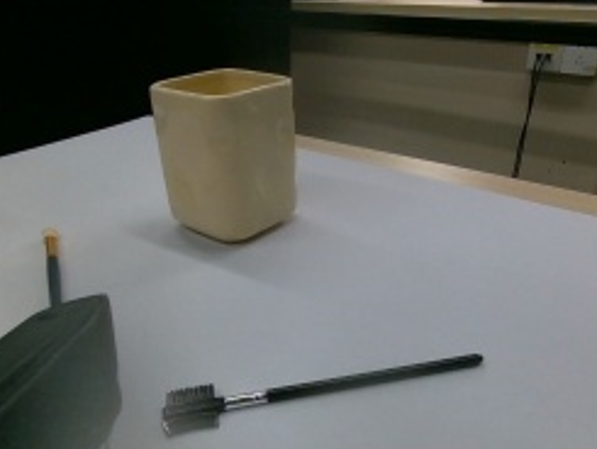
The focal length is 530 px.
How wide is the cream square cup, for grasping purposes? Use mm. I'd estimate 97 millimetres.
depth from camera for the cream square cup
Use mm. About 359 millimetres.
